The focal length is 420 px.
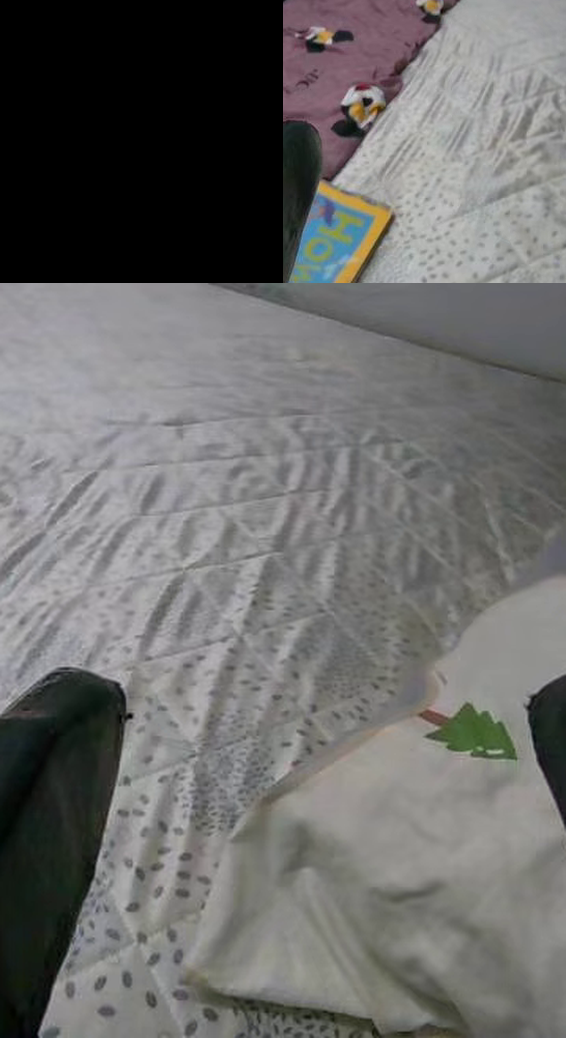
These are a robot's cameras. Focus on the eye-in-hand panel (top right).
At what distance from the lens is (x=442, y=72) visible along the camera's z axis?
0.843 m

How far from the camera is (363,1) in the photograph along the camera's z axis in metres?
1.106

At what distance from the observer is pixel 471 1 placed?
113.4 cm

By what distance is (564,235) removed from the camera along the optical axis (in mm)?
509

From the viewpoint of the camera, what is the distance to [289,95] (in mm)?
765

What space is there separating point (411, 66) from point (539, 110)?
0.953 ft

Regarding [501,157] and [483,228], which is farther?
[501,157]

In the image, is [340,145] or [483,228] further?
[340,145]

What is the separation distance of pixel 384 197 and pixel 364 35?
0.507m

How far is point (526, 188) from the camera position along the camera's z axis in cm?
57.6

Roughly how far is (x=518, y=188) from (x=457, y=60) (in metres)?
0.384

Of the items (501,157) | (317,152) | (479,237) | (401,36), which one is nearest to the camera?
(317,152)

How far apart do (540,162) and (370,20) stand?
2.006 feet

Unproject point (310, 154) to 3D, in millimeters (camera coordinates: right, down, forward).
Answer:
(-26, 3, 97)

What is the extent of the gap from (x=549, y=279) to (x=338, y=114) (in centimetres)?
41.9

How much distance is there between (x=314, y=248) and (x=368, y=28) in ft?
2.062

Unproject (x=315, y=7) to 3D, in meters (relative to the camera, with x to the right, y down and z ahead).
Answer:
(-0.293, -0.358, 1.113)

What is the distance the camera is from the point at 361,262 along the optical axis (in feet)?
1.633

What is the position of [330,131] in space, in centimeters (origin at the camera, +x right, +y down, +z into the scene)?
(-15.1, -1.7, 67.6)

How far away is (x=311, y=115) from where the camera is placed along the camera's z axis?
2.314 ft

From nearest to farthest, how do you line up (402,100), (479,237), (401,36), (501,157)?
1. (479,237)
2. (501,157)
3. (402,100)
4. (401,36)

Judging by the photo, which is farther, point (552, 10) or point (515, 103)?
point (552, 10)

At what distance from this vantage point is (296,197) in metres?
0.087
